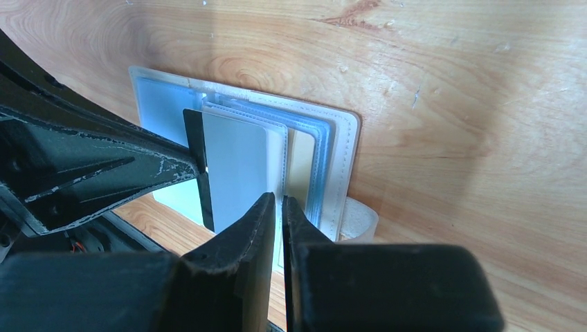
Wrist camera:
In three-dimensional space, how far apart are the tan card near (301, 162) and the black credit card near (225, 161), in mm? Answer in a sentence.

The straight-line distance between the tan card near (301, 162) and the black credit card near (225, 161) is 50 mm.

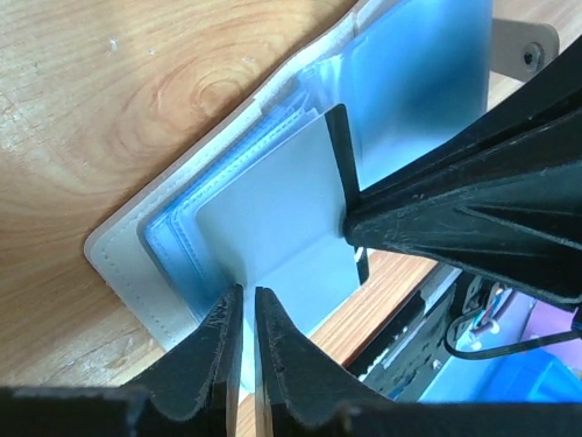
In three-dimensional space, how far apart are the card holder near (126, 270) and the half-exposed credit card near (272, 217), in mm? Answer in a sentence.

The straight-line distance between the card holder near (126, 270) and the half-exposed credit card near (272, 217) is 46 mm.

